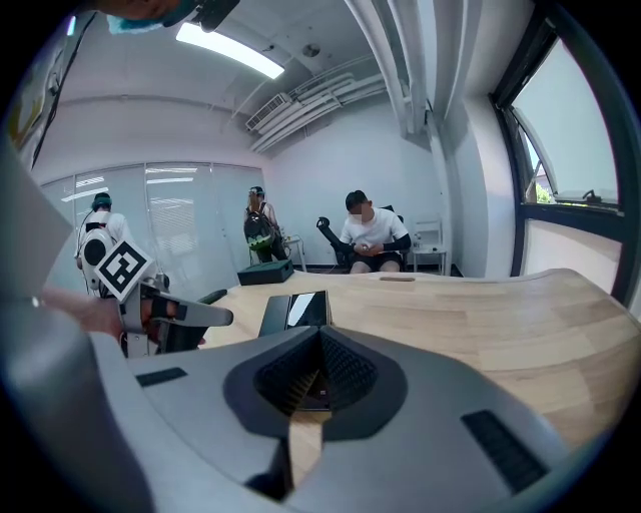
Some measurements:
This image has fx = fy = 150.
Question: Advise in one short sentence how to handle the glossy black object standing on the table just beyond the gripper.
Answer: Grip it gently by its edges to avoid scratching or smudging its shiny surface.

Question: What is the direct line distance between the spot near column 293, row 310 and the point at column 407, row 294? Use inches.
Answer: 12.1 in.

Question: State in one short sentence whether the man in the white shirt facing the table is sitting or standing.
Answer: He is sitting.

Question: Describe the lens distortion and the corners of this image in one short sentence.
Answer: The view has strong fisheye distortion, with curved lines and dark corners.

Question: What's the distance to the spot near column 293, row 310 from the camera position? Use inches.
Answer: 9.9 in.

